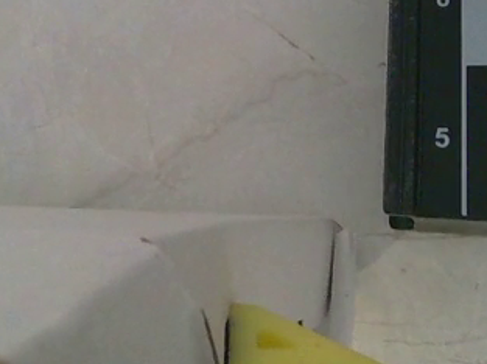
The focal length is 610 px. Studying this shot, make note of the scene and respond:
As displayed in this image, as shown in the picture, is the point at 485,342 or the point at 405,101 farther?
the point at 485,342

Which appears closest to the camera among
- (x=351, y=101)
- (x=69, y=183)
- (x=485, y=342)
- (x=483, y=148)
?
(x=483, y=148)

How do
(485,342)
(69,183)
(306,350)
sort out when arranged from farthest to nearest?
(69,183), (485,342), (306,350)

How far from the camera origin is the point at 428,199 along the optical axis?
160mm

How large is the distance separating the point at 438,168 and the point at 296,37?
82mm

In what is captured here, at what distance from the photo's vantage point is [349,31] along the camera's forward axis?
8.45 inches

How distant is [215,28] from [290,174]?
64 mm

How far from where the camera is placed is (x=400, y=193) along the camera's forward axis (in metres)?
0.16

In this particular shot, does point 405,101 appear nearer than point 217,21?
Yes

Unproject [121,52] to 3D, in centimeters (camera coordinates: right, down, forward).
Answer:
(-4.8, -5.2, 23.8)

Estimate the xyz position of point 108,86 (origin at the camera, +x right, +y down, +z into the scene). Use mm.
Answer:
(-53, -38, 237)

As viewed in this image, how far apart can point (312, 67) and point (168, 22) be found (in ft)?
0.20

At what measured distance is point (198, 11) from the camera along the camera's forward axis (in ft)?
0.76

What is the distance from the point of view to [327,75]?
8.43 inches

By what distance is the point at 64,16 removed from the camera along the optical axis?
24.8cm

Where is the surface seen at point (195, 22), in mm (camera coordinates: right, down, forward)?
(-19, -62, 231)

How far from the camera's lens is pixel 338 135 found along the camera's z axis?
0.21 m

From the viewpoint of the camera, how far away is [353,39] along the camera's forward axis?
0.701ft

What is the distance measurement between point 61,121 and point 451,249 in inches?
5.91

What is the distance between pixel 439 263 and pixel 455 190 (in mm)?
44

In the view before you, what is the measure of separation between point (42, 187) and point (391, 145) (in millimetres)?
139

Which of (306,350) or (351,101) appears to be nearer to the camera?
(306,350)

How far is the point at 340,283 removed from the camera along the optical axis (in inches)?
7.76
